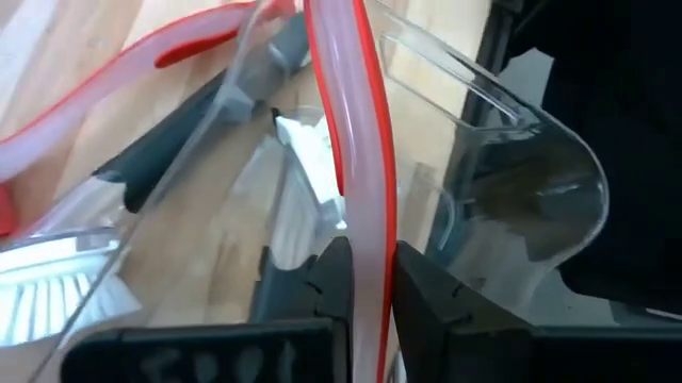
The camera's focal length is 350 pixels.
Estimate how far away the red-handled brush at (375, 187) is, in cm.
10.2
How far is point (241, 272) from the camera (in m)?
0.246
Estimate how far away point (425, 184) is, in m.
0.271
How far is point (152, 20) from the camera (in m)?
0.247
